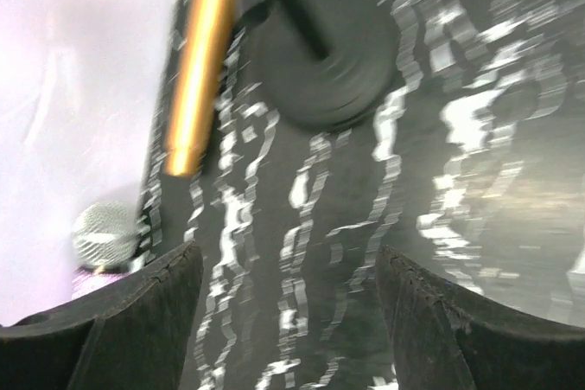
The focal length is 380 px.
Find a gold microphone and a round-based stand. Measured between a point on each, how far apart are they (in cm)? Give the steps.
Gold microphone: pixel (188, 120), depth ≈ 29.8 cm
Round-based stand: pixel (326, 91), depth ≈ 27.3 cm
Offset in the image plane ≈ 10.8 cm
Depth offset = 29.8 − 27.3 = 2.5 cm
Distance = √(offset in the image plane² + depth offset²) = √(10.8² + 2.5²) = 11.1 cm
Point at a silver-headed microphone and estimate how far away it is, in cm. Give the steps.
Location: (104, 228)
Opposite edges: (101, 202), (109, 268)
Size in pixels = √((109 − 101)² + (268 − 202)²) = 66 px
Physical size ≈ 5.7 cm
Depth = focal length × physical size ÷ size in pixels = 380 × 5.7 ÷ 66 = 32.8 cm
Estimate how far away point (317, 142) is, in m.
0.291
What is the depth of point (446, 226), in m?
0.261
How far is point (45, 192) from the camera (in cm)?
28.5
